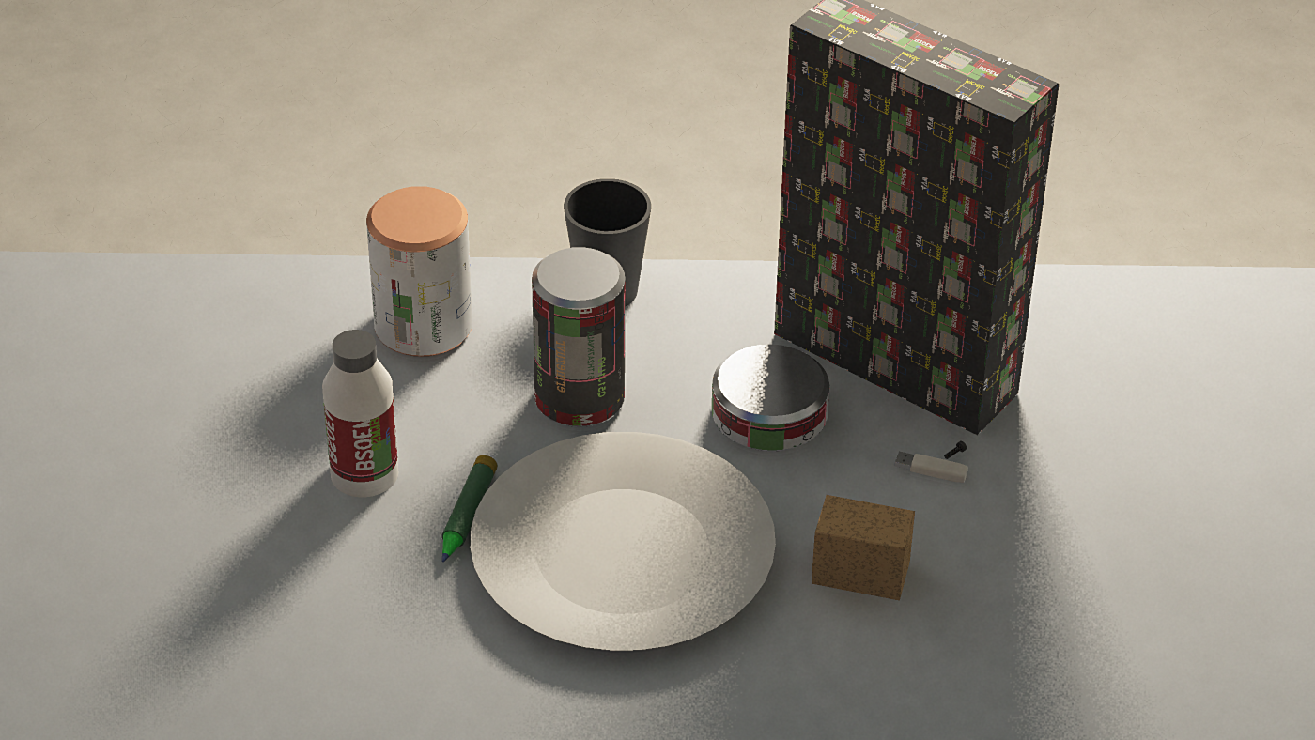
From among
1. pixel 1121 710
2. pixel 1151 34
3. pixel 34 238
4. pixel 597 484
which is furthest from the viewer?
pixel 1151 34

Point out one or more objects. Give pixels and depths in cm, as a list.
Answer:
- can [770,397]: 202.4 cm
- plate [623,541]: 195.9 cm

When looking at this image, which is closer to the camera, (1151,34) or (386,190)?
(386,190)

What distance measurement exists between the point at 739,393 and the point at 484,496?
20.2 centimetres

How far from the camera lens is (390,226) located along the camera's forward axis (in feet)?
6.71

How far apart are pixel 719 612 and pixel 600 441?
0.18 m

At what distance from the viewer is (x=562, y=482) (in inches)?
78.49

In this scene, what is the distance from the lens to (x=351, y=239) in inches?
125.57

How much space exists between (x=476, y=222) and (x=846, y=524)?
54.26 inches

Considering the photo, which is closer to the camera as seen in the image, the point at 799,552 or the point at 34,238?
the point at 799,552

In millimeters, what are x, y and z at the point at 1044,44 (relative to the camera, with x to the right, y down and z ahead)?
(478, -403, 3483)

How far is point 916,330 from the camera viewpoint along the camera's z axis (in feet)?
6.64

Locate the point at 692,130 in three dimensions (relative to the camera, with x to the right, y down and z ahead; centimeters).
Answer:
(4.2, -28.5, 334.7)

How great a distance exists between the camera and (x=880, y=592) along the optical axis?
1.92 meters

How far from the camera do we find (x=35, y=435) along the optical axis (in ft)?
6.68

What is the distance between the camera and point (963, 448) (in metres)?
2.03

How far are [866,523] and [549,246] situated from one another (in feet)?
4.35

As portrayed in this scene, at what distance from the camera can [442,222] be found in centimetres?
204.9
